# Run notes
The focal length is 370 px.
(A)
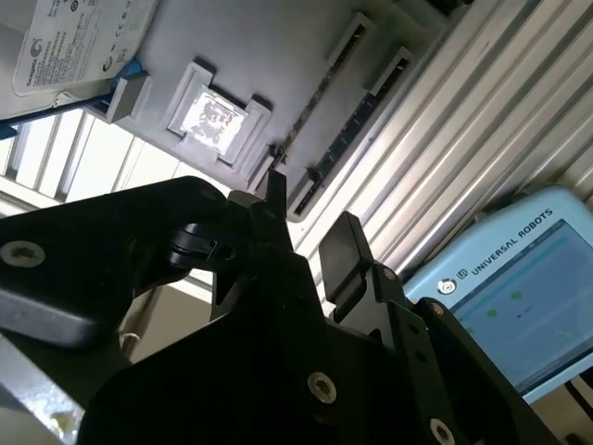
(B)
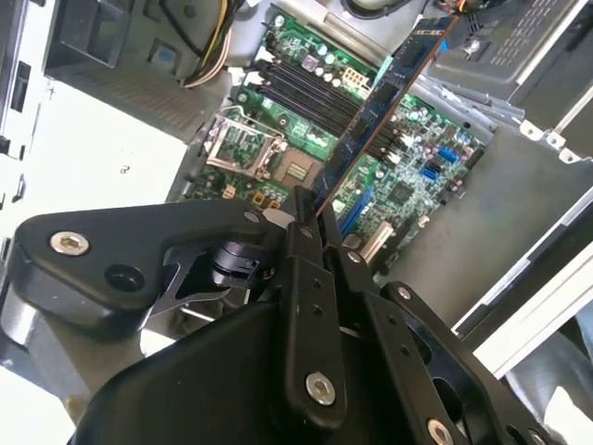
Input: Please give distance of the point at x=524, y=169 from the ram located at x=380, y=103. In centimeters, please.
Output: 24.4
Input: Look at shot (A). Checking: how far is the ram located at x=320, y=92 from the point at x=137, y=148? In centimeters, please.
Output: 15.2
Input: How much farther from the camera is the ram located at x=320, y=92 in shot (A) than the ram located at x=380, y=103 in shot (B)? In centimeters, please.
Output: 12.7
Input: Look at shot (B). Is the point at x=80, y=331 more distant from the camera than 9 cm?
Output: No.
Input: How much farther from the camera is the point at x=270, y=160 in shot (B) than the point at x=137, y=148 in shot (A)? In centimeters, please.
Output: 7.6
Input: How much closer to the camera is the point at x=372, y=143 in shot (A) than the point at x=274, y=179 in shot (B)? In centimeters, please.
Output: 8.2
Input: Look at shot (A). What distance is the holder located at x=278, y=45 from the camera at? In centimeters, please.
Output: 25.4
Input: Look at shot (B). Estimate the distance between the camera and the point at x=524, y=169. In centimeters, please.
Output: 31.9
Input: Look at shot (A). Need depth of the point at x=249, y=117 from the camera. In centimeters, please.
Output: 26.9
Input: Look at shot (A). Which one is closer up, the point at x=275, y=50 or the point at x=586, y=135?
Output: point at x=275, y=50
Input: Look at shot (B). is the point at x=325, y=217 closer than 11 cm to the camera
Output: No.
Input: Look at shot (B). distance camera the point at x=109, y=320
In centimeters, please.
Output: 6.6
